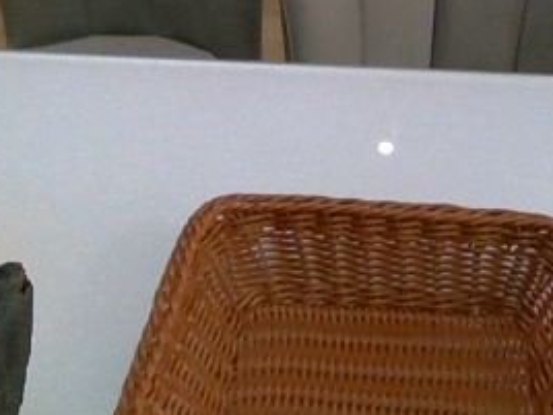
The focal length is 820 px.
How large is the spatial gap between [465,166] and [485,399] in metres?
0.252

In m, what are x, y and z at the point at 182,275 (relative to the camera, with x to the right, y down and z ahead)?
(-0.054, 0.039, 0.492)

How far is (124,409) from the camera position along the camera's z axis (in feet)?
1.411

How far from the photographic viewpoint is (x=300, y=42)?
3.194ft

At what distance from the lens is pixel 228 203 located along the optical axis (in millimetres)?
526

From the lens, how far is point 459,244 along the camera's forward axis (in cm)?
52.6

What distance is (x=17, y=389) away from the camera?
9.9 centimetres

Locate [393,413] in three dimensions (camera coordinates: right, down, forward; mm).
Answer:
(67, 117, 486)

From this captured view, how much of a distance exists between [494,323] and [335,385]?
0.377ft

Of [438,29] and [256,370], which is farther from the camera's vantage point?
[438,29]

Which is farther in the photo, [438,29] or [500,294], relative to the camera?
[438,29]

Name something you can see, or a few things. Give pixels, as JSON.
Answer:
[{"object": "table", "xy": [161, 116]}]

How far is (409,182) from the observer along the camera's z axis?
2.189ft

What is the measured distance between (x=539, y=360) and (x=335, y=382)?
0.405 ft

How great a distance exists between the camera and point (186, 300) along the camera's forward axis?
0.495 m

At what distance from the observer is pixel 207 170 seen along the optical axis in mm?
683

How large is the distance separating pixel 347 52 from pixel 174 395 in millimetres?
647
